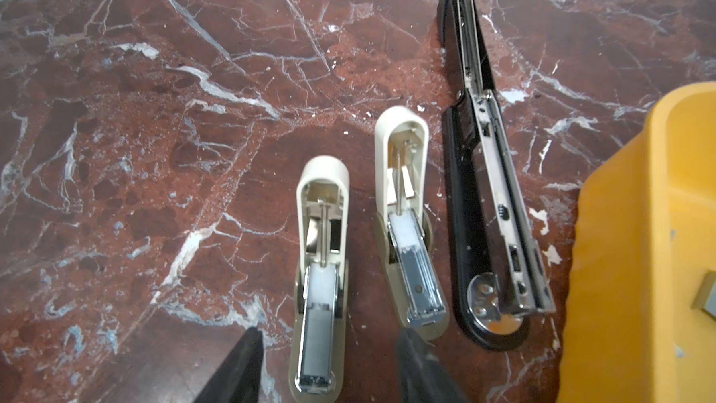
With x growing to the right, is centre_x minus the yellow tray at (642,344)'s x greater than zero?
no
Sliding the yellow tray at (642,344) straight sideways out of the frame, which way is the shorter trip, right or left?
right
